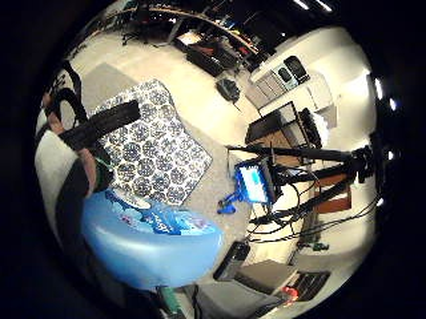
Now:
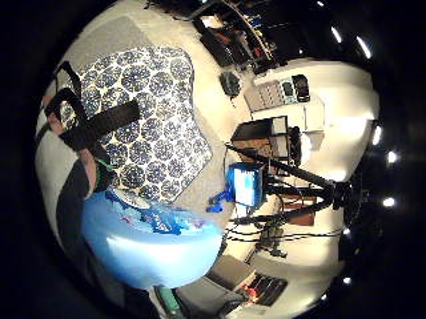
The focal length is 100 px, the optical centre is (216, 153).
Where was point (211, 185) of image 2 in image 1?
[217, 187]
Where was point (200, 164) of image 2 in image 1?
[201, 168]
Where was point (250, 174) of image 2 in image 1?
[255, 168]
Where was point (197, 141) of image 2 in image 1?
[194, 149]
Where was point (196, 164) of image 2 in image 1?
[196, 169]
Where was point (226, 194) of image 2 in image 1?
[238, 194]
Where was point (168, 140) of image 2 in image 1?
[166, 154]
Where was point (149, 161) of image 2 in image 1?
[153, 173]
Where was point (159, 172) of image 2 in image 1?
[162, 180]
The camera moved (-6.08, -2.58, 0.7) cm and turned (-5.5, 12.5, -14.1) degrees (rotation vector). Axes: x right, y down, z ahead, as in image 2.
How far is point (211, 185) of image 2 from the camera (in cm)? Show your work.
Same point in image 1: (217, 187)
Lens distortion: small
Without the rotation = (217, 187) rotated by (5.5, -12.5, 14.1) degrees = (188, 174)
Shift in x = 188 − 211 = -23 px
Pixels from centre = 188 − 216 = -28 px
Depth = (focal length × move right − pixels from centre × move ahead) / shift = (100 × (-6.08) − (-28) × 0.7) / (-23) = (-608 − (-19.6)) / (-23) = -588.4 / (-23) = 25.6 cm
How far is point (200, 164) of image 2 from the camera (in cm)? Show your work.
Same point in image 1: (201, 168)
Lens distortion: small
Without the rotation = (201, 168) rotated by (5.5, -12.5, 14.1) degrees = (176, 152)
Shift in x = 176 − 200 = -24 px
Pixels from centre = 176 − 216 = -40 px
Depth = (focal length × move right − pixels from centre × move ahead) / shift = (100 × (-6.08) − (-40) × 0.7) / (-24) = (-608 − (-28)) / (-24) = -580 / (-24) = 24.2 cm
